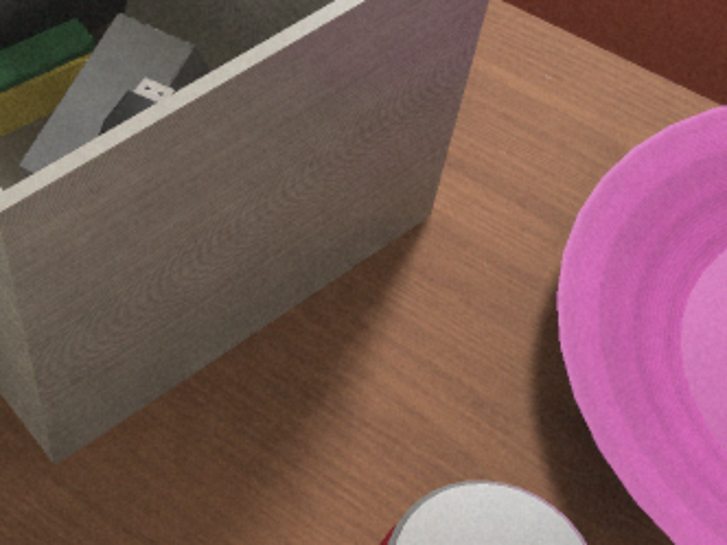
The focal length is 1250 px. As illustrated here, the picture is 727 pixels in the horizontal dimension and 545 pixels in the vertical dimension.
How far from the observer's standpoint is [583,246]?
0.537 metres

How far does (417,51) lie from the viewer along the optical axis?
1.461 feet

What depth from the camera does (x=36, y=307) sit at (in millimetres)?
387

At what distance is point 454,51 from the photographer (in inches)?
18.34

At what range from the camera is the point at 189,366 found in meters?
0.501

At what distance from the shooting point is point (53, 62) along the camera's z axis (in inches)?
21.40
